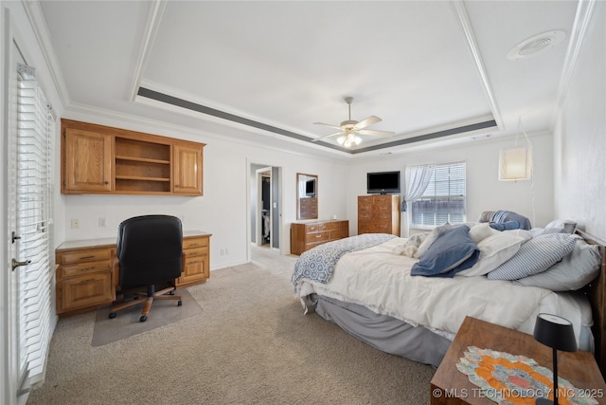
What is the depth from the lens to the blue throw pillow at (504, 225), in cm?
258.6
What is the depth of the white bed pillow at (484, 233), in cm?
204.5
